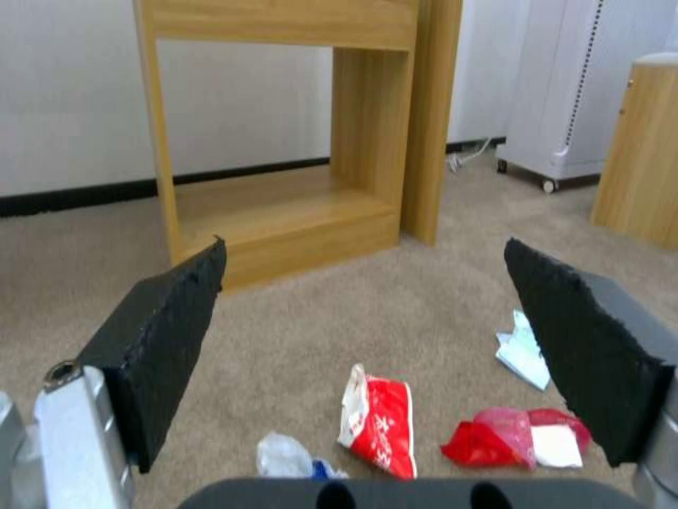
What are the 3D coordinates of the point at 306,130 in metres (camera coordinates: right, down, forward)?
(-0.139, -0.393, 1.446)

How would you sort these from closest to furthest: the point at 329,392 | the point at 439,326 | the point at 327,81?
the point at 329,392 → the point at 439,326 → the point at 327,81

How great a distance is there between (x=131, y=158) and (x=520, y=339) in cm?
124.2

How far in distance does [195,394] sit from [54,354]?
286 mm

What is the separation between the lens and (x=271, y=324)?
0.70 meters

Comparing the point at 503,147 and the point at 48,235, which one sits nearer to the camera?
the point at 48,235

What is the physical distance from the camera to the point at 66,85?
3.388 ft

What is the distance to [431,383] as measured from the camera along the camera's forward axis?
23.25 inches

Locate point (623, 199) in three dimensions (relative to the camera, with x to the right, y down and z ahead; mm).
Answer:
(929, -134, 1106)

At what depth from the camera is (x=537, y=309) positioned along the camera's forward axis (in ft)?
0.34

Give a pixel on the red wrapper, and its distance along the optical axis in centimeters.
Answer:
(378,416), 49.6 centimeters

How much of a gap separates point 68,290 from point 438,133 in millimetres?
921

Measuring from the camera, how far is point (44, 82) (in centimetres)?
100.6

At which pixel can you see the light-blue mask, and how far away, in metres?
(522, 348), 0.635 metres

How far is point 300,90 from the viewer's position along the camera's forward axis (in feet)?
4.54

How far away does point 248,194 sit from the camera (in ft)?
3.23

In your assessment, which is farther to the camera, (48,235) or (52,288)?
(48,235)

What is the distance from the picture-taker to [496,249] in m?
0.99

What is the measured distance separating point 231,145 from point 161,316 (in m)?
1.33
